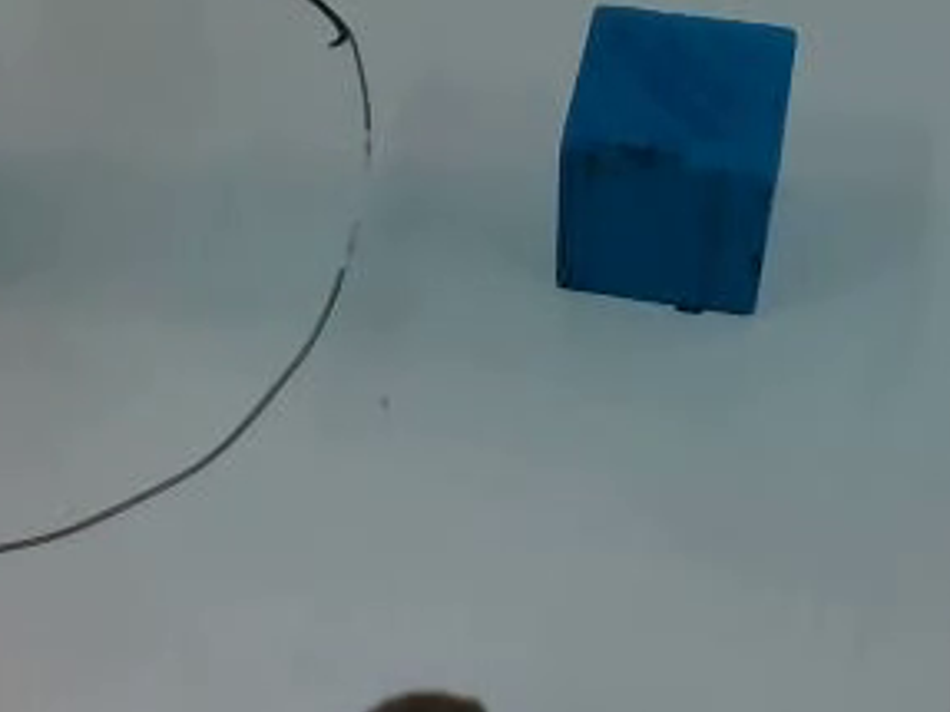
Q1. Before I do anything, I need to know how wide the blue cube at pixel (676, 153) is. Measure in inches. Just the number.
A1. 1.9

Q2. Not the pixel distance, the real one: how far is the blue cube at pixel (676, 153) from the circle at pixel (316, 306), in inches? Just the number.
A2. 4.0

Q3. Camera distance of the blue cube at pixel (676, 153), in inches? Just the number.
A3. 17.9

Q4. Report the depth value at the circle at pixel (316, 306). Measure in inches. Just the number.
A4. 19.4

